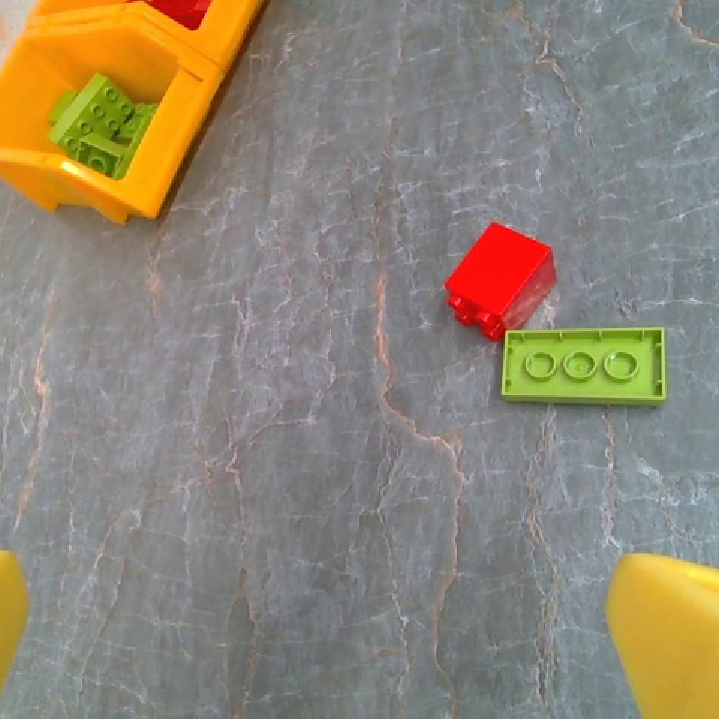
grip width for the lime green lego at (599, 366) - 0.03 m
